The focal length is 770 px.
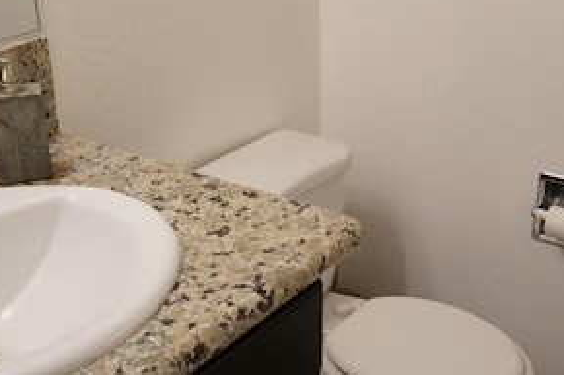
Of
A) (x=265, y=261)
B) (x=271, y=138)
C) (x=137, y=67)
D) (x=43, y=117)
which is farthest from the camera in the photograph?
(x=271, y=138)

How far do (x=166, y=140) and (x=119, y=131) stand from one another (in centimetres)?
13

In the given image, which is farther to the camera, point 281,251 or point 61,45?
point 61,45

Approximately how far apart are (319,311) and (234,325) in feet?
0.70

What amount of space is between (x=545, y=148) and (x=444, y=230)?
323 millimetres

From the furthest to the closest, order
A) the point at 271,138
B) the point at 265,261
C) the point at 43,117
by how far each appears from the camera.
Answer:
1. the point at 271,138
2. the point at 43,117
3. the point at 265,261

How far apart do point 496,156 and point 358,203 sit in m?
0.39

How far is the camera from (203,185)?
110 centimetres

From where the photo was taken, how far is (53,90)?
4.20 feet

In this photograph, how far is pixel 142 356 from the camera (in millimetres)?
738

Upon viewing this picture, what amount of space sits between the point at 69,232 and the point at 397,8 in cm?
103

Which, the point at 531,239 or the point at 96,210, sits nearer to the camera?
the point at 96,210

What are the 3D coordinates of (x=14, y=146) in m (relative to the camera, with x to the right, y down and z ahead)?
(-0.38, -0.06, 1.08)

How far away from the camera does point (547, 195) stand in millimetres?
1709

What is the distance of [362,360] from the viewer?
58.7 inches

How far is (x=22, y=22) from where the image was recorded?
1228 mm

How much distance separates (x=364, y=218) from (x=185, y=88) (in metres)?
0.67

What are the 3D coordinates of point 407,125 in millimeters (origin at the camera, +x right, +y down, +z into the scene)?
(291, -146, 1860)

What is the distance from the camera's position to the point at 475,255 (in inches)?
73.3

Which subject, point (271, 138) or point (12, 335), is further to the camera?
point (271, 138)

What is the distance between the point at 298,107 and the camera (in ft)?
6.24

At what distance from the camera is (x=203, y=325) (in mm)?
788

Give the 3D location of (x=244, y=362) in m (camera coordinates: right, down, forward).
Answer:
(-0.04, 0.20, 0.87)
